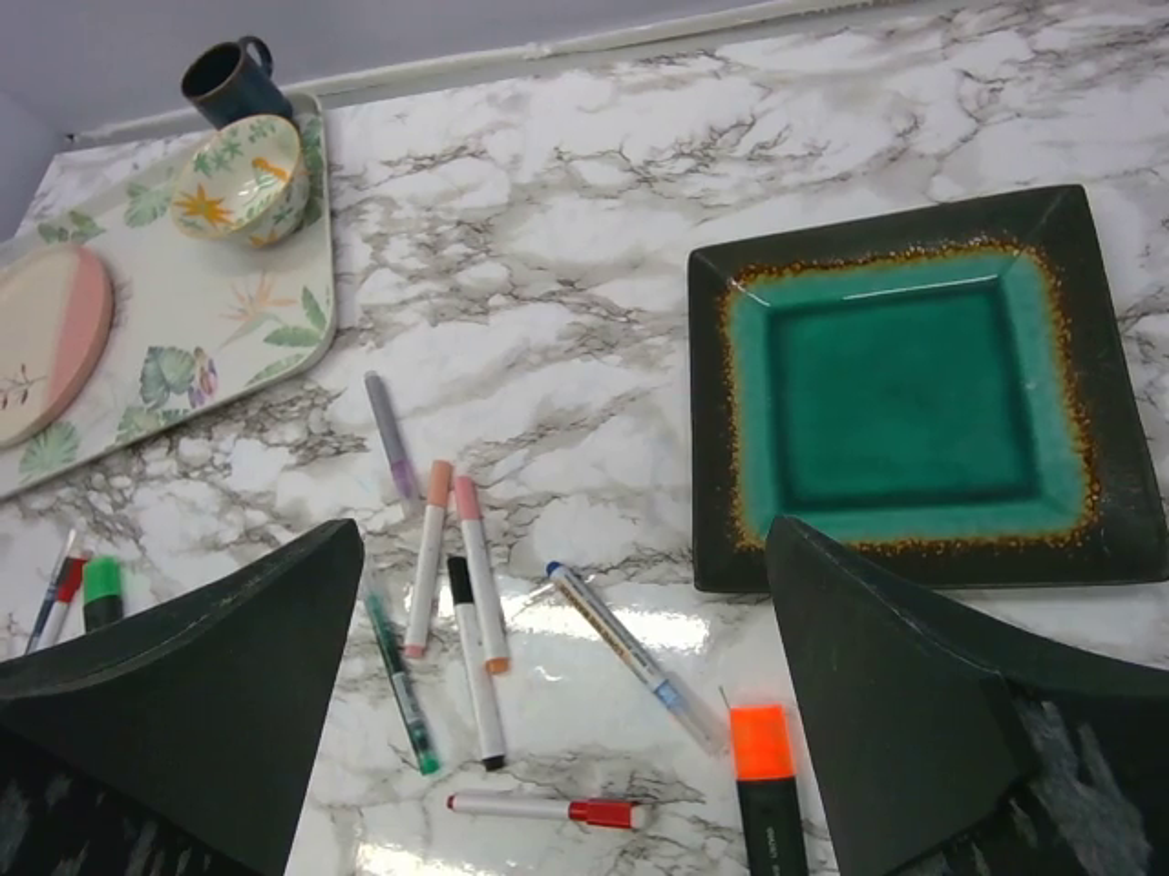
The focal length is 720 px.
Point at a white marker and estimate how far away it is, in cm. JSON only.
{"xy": [441, 473], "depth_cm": 46.1}
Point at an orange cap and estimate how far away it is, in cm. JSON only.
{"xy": [757, 725], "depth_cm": 33.9}
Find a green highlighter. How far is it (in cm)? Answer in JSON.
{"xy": [103, 573], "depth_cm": 52.6}
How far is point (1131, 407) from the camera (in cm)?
32.5
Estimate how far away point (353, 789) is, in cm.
41.2
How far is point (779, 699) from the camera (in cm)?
35.3
